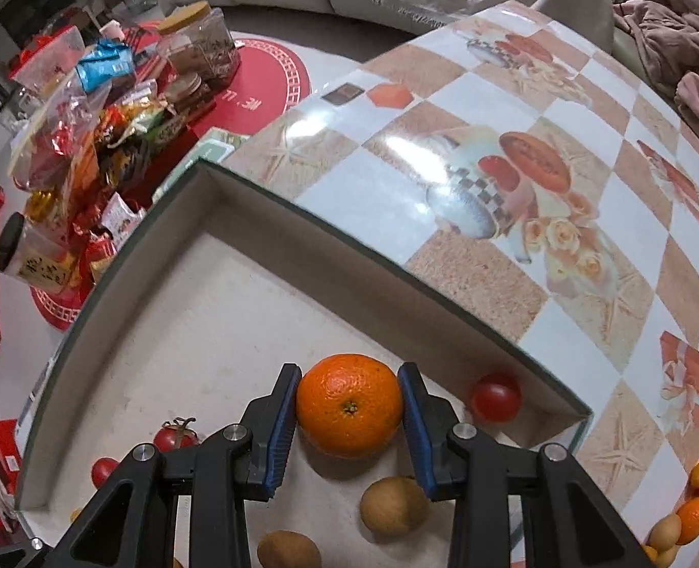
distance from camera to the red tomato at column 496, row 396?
0.106 m.
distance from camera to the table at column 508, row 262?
0.142 m.
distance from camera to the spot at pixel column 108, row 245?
0.342 m.
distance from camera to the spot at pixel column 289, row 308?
0.140 m.
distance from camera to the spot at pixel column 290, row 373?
0.105 m.
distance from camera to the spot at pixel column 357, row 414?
0.091 m.
